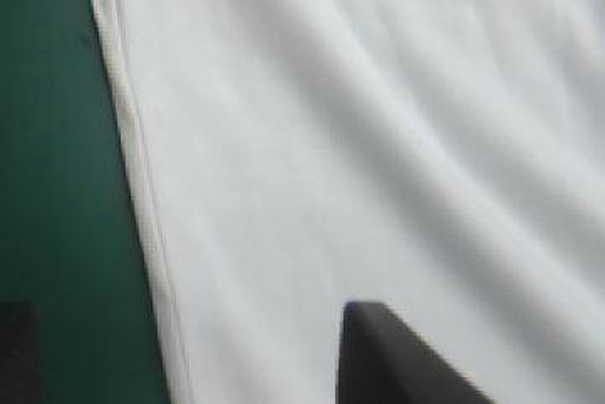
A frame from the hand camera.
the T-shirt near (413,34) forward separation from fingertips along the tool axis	5.2 in.
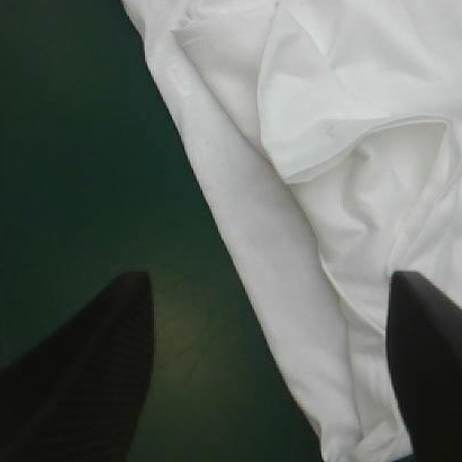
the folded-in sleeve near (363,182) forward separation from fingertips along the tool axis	6.1 in.
